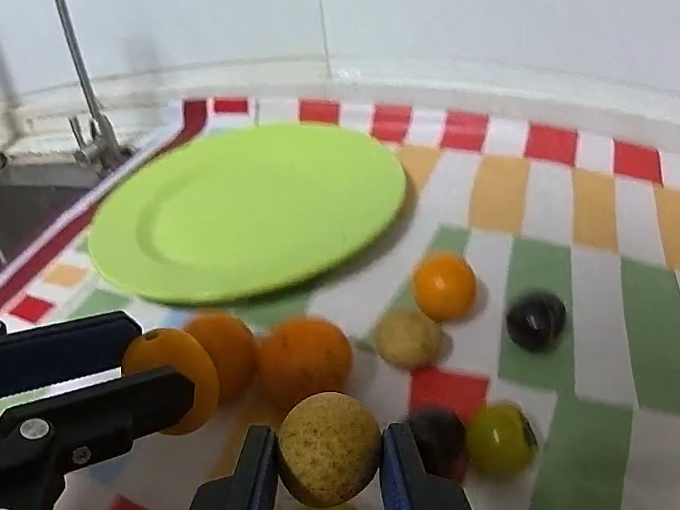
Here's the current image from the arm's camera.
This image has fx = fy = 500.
[INFO] distance from the yellow-green fruit @ x=327, y=434 to the tap @ x=101, y=148 (cm): 44.9
[INFO] the yellow-green fruit @ x=327, y=434 width estimate (cm): 2.3
[INFO] the lime green plate z-depth (cm): 33.6
